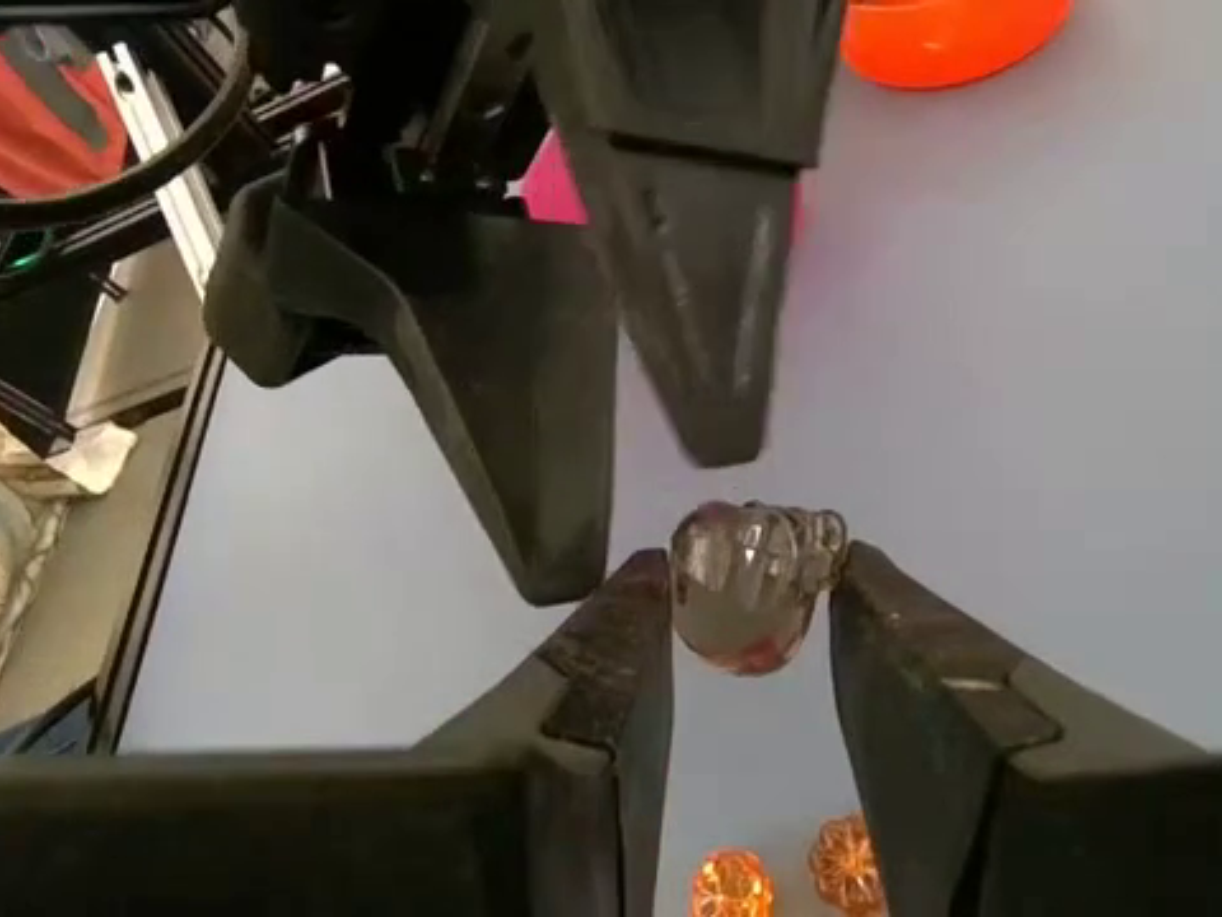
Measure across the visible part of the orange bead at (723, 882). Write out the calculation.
Actual size ≈ 2.0 cm
Edges: (693, 882), (770, 882)
Size in the image = 770 − 693 = 77 px
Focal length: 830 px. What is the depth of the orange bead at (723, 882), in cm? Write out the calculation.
Distance = focal length × actual size / size in the image = 830 × 2.0 / 77 = 21.6 cm
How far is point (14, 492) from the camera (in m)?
1.715
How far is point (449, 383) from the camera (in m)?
0.120
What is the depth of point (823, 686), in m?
0.233
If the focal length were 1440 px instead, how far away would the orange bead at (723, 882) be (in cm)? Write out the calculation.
Distance = focal length × actual size / size in the image = 1440 × 2.0 / 77 = 37.4 cm
